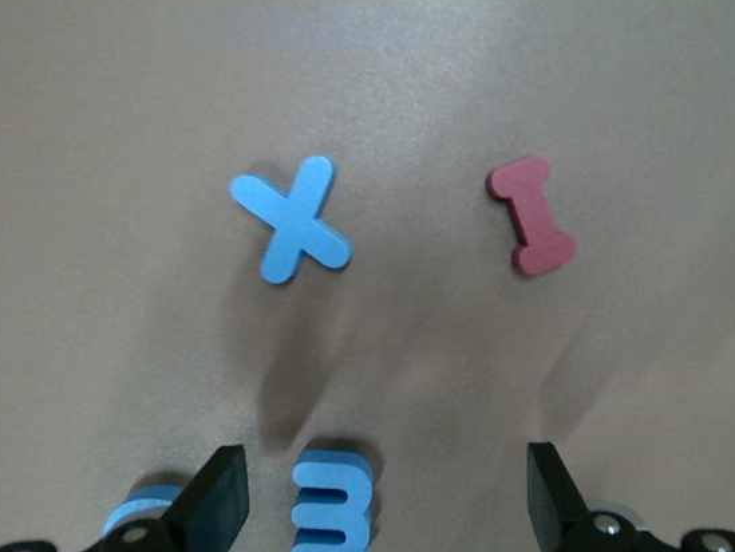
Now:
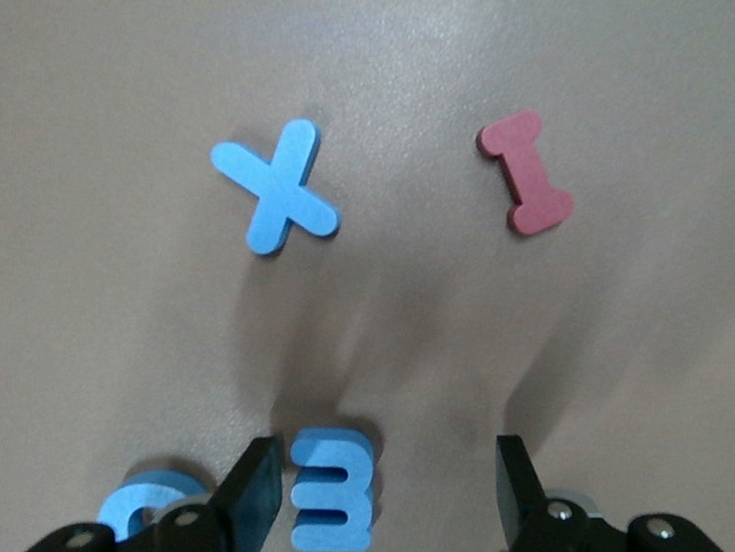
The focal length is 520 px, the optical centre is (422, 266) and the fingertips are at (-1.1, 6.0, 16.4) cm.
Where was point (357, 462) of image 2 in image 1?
[357, 484]
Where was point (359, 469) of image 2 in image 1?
[358, 491]
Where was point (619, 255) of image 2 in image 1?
[621, 290]
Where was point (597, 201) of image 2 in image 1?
[599, 243]
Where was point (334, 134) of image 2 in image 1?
[348, 170]
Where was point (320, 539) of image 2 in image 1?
out of view
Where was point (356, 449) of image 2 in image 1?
[356, 472]
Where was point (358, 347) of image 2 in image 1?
[362, 374]
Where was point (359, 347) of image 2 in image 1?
[364, 374]
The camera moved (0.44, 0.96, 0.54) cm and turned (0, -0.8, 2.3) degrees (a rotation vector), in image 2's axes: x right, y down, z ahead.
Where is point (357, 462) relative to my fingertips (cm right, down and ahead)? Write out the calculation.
Same point in image 1: (357, 484)
Lens distortion: small
With the camera's turn undone = (357, 484) rotated by (0, 0.8, -2.3) degrees = (373, 486)
Disparity in y = 486 - 462 = 24 px
Pixels from centre = 486 - 266 = 220 px
Depth = (focal length * move down - pixels from centre * move ahead) / disparity = (520 * 0.96 - 220 * 0.54) / 24 = (499.2 - 118.8) / 24 = 380.4 / 24 = 15.8 cm
Right of the camera = (x - centre x) * depth / focal length = (357 - 422) * 15.8 / 520 = -2.0 cm
Down from the camera = (y - centre y) * depth / focal length = (462 - 266) * 15.8 / 520 = 6.0 cm
From the fingertips = (right, down, depth) - fingertips = (-2.0, 6.0, 15.8) - (-1.1, 6.0, 16.4) = (-0.9, 0.0, -0.6) cm
If I closed now, would that point be between the fingertips? yes
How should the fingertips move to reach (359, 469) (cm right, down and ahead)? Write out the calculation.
Same point in image 1: (358, 491)
Lens distortion: small
With the camera's turn undone = (358, 491) rotated by (0, 0.8, -2.3) degrees = (374, 493)
Disparity in y = 493 - 469 = 24 px
Pixels from centre = 493 - 266 = 227 px
Depth = (focal length * move down - pixels from centre * move ahead) / disparity = (520 * 0.96 - 227 * 0.54) / 24 = (499.2 - 122.58) / 24 = 376.62 / 24 = 15.7 cm
Right of the camera = (x - centre x) * depth / focal length = (359 - 422) * 15.7 / 520 = -1.9 cm
Down from the camera = (y - centre y) * depth / focal length = (469 - 266) * 15.7 / 520 = 6.1 cm
From the fingertips = (right, down, depth) - fingertips = (-1.9, 6.1, 15.7) - (-1.1, 6.0, 16.4) = (-0.8, 0.1, -0.7) cm
If I closed now, would that point be between the fingertips? yes
